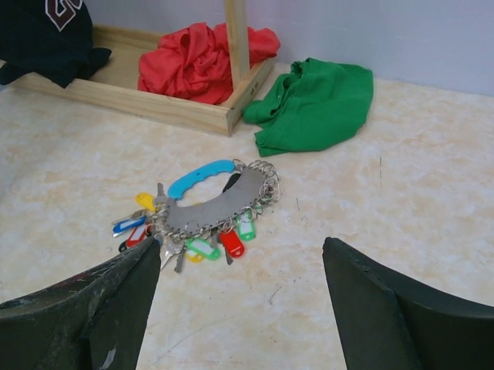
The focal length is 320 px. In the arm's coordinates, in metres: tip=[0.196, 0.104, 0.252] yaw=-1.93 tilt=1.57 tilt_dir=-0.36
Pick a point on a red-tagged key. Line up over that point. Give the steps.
Red-tagged key: pixel (231, 241)
Going straight down, the gripper lands at: (260, 367)
Gap right in the image: about -0.036 m
Gap up in the image: about 0.153 m
Image right, in the arm's axes = (cos(yaw), sin(yaw)) = (cos(-1.93), sin(-1.93)) = (-0.352, -0.936)
Image up, in the arm's axes = (-sin(yaw), cos(yaw)) = (0.936, -0.352)
Move = gap right * image right + gap up * image up = -0.036 * (-0.352, -0.936) + 0.153 * (0.936, -0.352) = (0.156, -0.020) m
New position = tip + move = (0.196, 0.104) + (0.156, -0.020) = (0.352, 0.084) m
Length of the move = sqrt(0.156^2 + (-0.020)^2) = 0.157 m
Already lined up (within 0.02 m)? 0.157 >= 0.02, so no
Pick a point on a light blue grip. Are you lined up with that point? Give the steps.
Light blue grip: pixel (201, 173)
Going straight down, the gripper lands at: (260, 367)
Gap right in the image: about -0.088 m
Gap up in the image: about 0.282 m
Image right, in the arm's axes = (cos(yaw), sin(yaw)) = (cos(-1.93), sin(-1.93)) = (-0.352, -0.936)
Image up, in the arm's axes = (-sin(yaw), cos(yaw)) = (0.936, -0.352)
Move = gap right * image right + gap up * image up = -0.088 * (-0.352, -0.936) + 0.282 * (0.936, -0.352) = (0.295, -0.017) m
New position = tip + move = (0.196, 0.104) + (0.295, -0.017) = (0.491, 0.087) m
Length of the move = sqrt(0.295^2 + (-0.017)^2) = 0.295 m
Lined up (within 0.02 m)? 0.295 >= 0.02, so no
